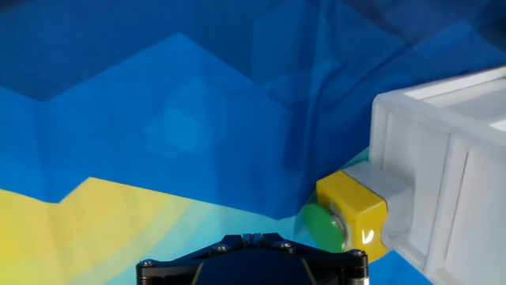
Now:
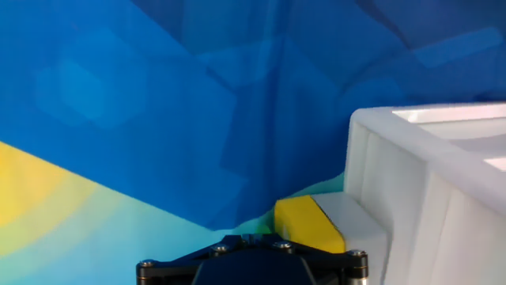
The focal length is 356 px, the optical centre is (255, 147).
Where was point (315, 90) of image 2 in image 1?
[347, 86]
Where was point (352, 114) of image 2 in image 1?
[374, 99]
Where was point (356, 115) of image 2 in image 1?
[377, 100]
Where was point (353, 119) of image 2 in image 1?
[375, 103]
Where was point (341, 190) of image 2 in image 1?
[367, 159]
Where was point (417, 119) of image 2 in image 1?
[423, 96]
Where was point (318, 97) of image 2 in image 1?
[349, 92]
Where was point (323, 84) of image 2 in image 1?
[353, 80]
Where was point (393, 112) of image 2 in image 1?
[405, 94]
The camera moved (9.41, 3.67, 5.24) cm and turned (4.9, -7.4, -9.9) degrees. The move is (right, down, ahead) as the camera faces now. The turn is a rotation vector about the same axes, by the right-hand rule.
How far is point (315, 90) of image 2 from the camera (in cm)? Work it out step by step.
Match in image 1: (347, 86)
Lens distortion: small
With the camera's turn undone = (347, 86) rotated by (-4.9, 7.4, 9.9) degrees = (404, 136)
Parallax in x = 404 - 315 = 89 px
Pixels from centre = 404 - 255 = 149 px
Depth = (focal length · move right - pixels from centre · move ahead) / parallax = (356 · 9.41 - 149 · 5.24) / 89 = (3349.96 - 780.76) / 89 = 2569.2 / 89 = 28.9 cm
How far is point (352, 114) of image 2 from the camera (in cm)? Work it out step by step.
Match in image 1: (374, 99)
Lens distortion: small
With the camera's turn undone = (374, 99) rotated by (-4.9, 7.4, 9.9) degrees = (431, 154)
Parallax in x = 431 - 352 = 79 px
Pixels from centre = 431 - 255 = 176 px
Depth = (focal length · move right - pixels from centre · move ahead) / parallax = (356 · 9.41 - 176 · 5.24) / 79 = (3349.96 - 922.24) / 79 = 2427.72 / 79 = 30.7 cm
